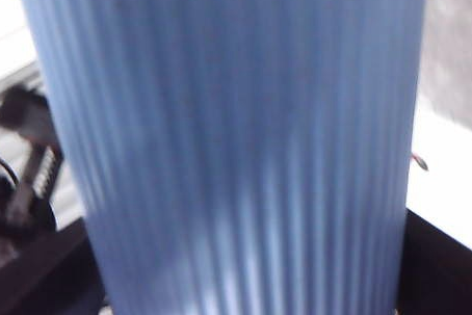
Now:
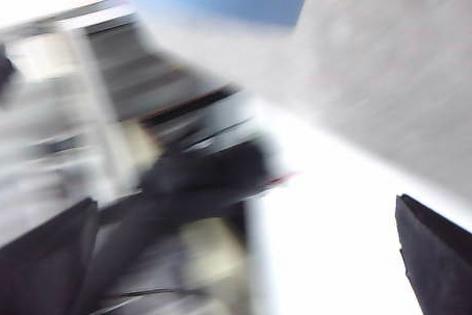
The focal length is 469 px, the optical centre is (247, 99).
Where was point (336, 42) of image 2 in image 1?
[458, 9]
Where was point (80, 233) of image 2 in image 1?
on the gripper
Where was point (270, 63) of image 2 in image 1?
hidden
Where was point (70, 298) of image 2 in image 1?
on the gripper
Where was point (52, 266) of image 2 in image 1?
on the gripper
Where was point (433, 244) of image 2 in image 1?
on the gripper
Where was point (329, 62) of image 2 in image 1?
[452, 33]
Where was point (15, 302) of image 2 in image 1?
on the gripper
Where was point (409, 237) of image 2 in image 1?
on the gripper
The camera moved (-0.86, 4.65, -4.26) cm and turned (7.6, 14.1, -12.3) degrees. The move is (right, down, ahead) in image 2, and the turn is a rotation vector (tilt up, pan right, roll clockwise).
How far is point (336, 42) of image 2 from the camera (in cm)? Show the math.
Same point in image 1: (458, 9)
Lens distortion: small
Corrected for the turn = (458, 9) rotated by (-7.6, -14.1, 12.3) degrees = (336, 107)
Disparity in y = 107 - 42 = 65 px
Pixels from centre = 107 - 99 = 8 px
Depth = (focal length * move down - pixels from centre * move ahead) / disparity = (469 * 4.65 - 8 * (-4.26)) / 65 = (2180.85 - (-34.08)) / 65 = 2214.93 / 65 = 34.1 cm
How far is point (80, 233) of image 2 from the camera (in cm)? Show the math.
Same point in image 1: it moves with the camera, so can't triangulate
Depth: about 10.9 cm
